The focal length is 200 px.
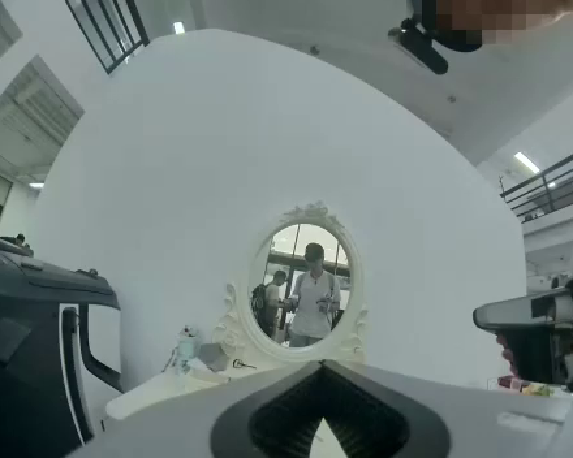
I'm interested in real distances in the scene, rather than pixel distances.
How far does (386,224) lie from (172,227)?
103.7cm

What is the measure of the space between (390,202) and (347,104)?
0.733 metres

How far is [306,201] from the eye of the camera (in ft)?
3.085

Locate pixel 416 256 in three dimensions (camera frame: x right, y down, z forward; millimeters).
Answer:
(648, 122, 854)

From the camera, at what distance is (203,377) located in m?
0.577

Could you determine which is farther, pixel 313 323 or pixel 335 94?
pixel 335 94

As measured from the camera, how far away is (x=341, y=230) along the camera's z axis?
879 millimetres

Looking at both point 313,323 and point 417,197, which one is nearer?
point 313,323

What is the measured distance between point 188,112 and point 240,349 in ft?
4.568

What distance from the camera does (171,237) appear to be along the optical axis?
2.934ft

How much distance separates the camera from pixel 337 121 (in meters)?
1.124

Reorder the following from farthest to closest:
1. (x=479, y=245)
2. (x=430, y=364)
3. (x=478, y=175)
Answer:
1. (x=478, y=175)
2. (x=479, y=245)
3. (x=430, y=364)

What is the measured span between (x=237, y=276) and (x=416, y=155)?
1.242 m

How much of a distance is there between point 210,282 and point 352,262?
0.635 m

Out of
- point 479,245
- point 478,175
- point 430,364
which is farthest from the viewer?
point 478,175

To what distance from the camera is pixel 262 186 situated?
3.176 ft

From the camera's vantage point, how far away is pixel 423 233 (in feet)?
2.945

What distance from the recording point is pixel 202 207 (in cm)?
93.9

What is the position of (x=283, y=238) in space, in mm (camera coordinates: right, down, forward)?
(-15, 44, 910)

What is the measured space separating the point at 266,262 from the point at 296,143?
0.649 m

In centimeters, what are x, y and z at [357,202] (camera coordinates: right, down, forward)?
(34.6, -14.0, 94.2)

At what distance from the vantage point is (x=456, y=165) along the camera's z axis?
1087mm

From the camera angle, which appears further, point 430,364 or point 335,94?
point 335,94
